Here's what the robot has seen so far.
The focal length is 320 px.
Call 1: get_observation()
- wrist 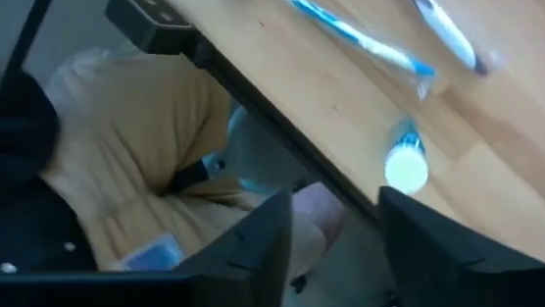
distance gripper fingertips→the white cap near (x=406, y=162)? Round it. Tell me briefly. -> From the fingertips, the distance to the white cap near (x=406, y=162) comes to 9 centimetres.
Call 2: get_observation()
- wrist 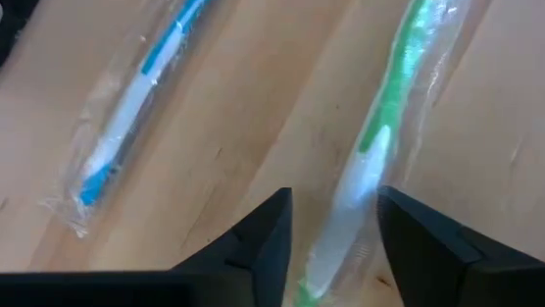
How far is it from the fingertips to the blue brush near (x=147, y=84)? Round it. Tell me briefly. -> The straight-line distance between the gripper tips and the blue brush near (x=147, y=84) is 9 centimetres.
